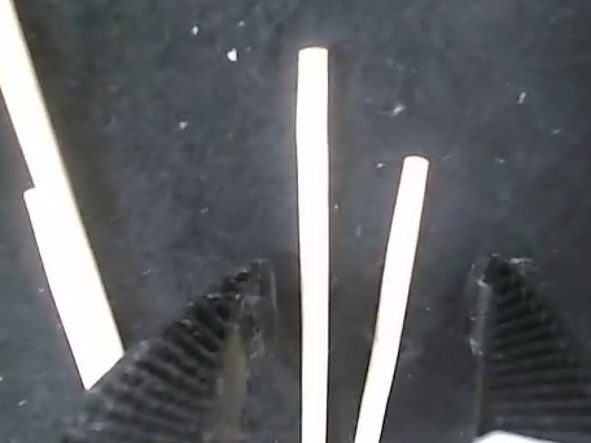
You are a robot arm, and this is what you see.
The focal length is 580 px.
Question: Find the real distance, not the image one, between the spot at pixel x=7, y=223 and the spot at pixel x=297, y=33.
Answer: Around 6.9 cm, point to point.

Question: For this image, determine the depth of the spot at pixel x=73, y=99.
Answer: 10.9 cm from the camera.

Question: What's the distance to the spot at pixel x=574, y=87 from the camera position?
Answer: The camera is 10.4 cm from the spot at pixel x=574, y=87.

Question: What's the z-distance of the spot at pixel x=498, y=143 from the camera?
Answer: About 10.9 cm.

Question: Estimate the distance from the camera to the spot at pixel x=7, y=223.
Answer: Looks like 12.1 cm.

Question: How far is the spot at pixel x=90, y=231 from where the picture was taken?
Answer: I'd say 12.1 cm.

Question: Find the depth of the spot at pixel x=254, y=206.
Answer: Close to 11.7 cm.

Question: How far is the spot at pixel x=297, y=33 from where the picture was taken?
Answer: The depth is 10.2 cm.

